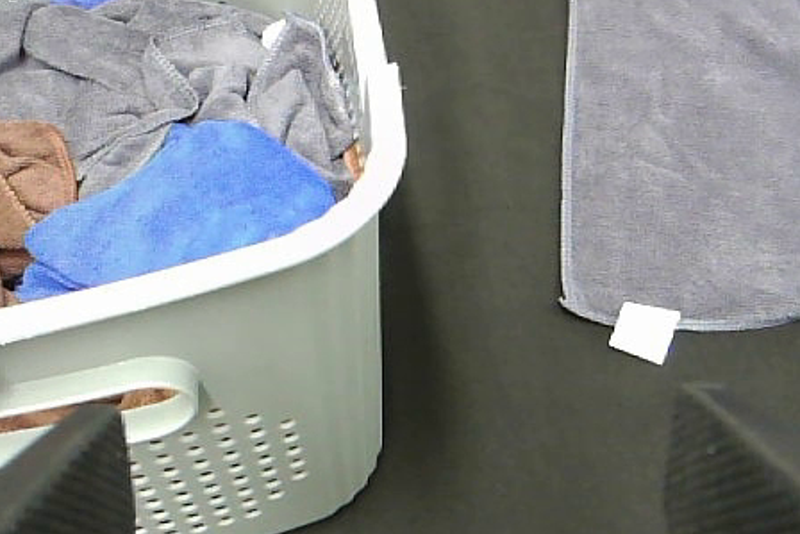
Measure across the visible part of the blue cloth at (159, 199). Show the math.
Actual size: about 13.6 cm
Endpoints: (25, 237), (301, 159)
Size in pixels = sqrt((301 - 25)^2 + (237 - 159)^2) = 287 px
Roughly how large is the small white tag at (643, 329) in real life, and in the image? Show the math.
Actual size: about 2.6 cm
Endpoints: (616, 320), (670, 339)
Size in pixels = sqrt((670 - 616)^2 + (339 - 320)^2) = 57 px
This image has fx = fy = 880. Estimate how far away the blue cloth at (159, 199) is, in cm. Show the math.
Depth = focal length * actual size / size in pixels = 880 * 13.6 / 287 = 41.7 cm
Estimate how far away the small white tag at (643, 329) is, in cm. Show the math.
Depth = focal length * actual size / size in pixels = 880 * 2.6 / 57 = 40.1 cm
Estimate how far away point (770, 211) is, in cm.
48.0
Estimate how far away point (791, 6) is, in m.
0.59
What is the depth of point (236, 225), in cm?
39.9
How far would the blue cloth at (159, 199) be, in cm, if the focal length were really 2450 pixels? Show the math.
Depth = focal length * actual size / size in pixels = 2450 * 13.6 / 287 = 116.1 cm
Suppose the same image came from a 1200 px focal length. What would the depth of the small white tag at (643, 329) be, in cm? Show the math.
Depth = focal length * actual size / size in pixels = 1200 * 2.6 / 57 = 54.7 cm
